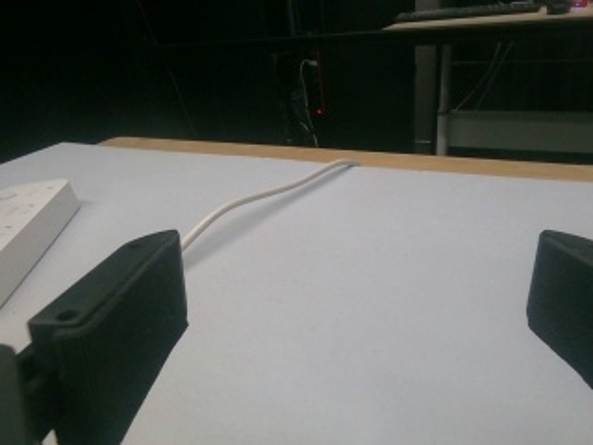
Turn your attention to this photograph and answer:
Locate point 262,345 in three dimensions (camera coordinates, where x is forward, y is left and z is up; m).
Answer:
(0.230, 0.019, -0.070)

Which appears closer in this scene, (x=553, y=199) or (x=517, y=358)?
(x=517, y=358)

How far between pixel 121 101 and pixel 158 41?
289 millimetres

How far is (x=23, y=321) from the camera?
0.274m

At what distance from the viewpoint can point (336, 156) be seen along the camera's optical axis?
0.536 m

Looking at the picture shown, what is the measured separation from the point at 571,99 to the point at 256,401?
206.9 cm

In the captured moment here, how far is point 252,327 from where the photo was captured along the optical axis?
244 millimetres

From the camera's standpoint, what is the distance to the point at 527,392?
0.183 metres

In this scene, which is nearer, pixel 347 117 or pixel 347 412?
pixel 347 412

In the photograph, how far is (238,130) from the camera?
1712 mm

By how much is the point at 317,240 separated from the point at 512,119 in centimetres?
165.0

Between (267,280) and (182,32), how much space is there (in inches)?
59.01

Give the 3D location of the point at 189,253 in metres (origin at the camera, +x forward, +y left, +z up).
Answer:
(0.330, 0.086, -0.025)

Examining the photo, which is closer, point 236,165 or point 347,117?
point 236,165

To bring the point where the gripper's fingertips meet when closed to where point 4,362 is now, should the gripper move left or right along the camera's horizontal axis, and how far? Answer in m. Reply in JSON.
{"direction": "left", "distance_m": 0.050}

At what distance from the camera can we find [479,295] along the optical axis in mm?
244

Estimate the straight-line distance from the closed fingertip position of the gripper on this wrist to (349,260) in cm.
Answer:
18.4

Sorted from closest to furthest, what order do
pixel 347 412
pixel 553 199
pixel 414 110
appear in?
pixel 347 412, pixel 553 199, pixel 414 110

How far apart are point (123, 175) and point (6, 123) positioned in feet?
2.134

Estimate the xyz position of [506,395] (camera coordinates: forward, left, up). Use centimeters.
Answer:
(18.2, -9.8, -8.0)

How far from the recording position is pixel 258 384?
0.675 ft

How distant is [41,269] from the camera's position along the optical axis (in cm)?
33.1

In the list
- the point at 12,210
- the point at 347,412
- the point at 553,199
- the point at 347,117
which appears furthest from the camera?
the point at 347,117

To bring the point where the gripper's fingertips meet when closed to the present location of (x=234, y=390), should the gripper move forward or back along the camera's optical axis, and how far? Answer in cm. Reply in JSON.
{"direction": "forward", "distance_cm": 9.3}

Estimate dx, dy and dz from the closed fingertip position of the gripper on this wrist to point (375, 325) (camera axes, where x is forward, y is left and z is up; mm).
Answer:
(121, -33, -53)

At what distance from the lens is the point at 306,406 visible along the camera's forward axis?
0.626 ft

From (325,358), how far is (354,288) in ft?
0.204
